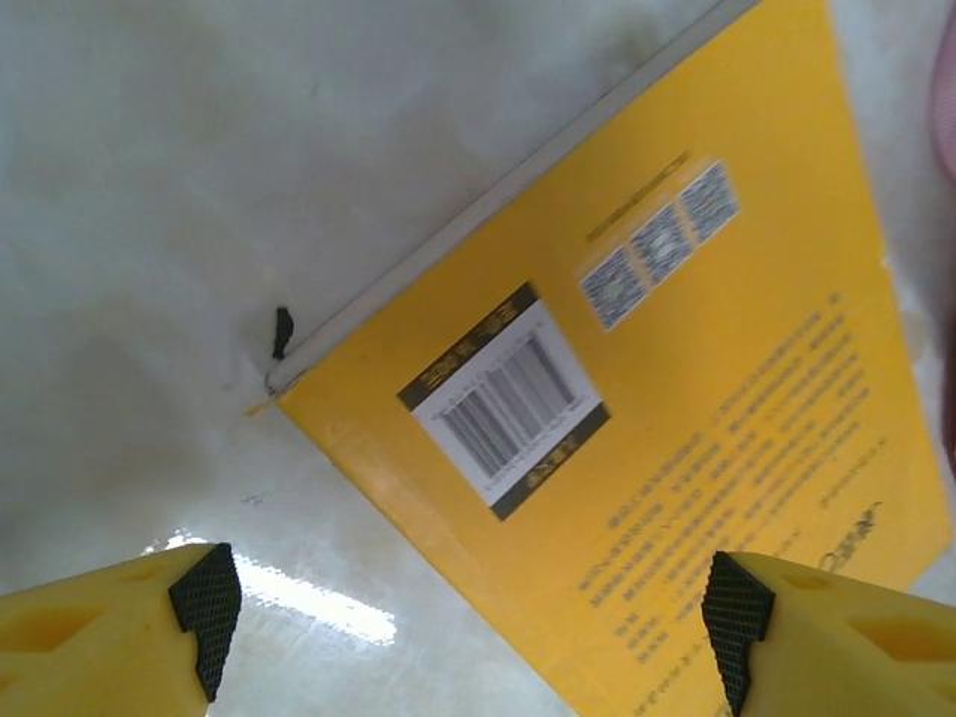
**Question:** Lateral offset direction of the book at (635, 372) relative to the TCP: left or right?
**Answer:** Right

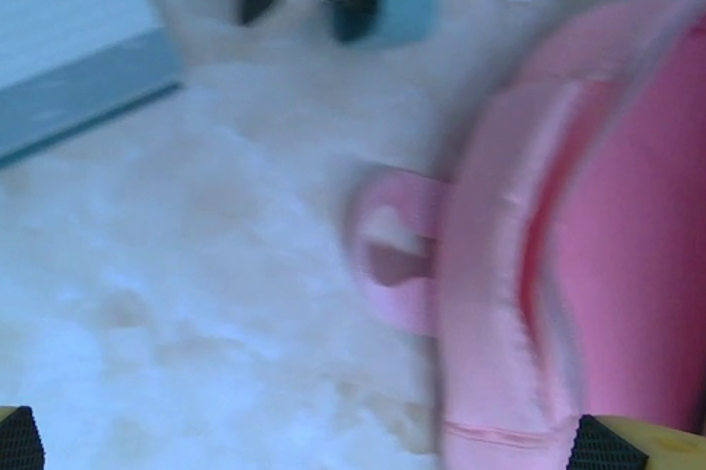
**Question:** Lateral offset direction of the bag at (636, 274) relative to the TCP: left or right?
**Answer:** Right

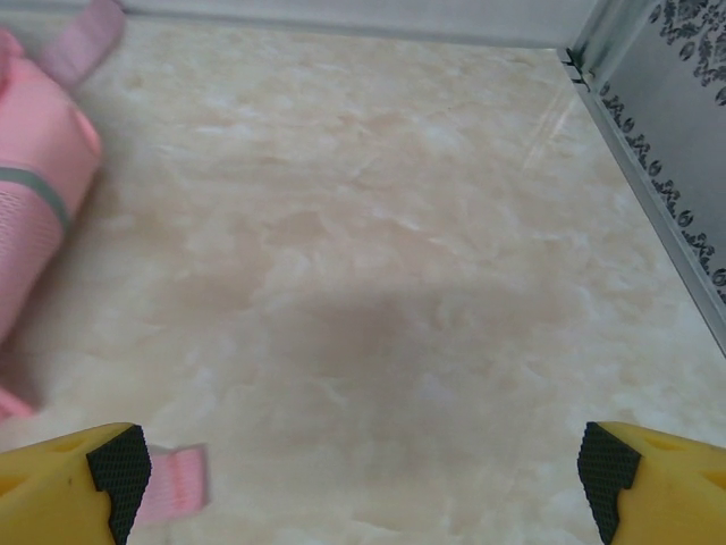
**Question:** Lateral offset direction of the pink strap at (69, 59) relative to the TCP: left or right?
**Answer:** Left

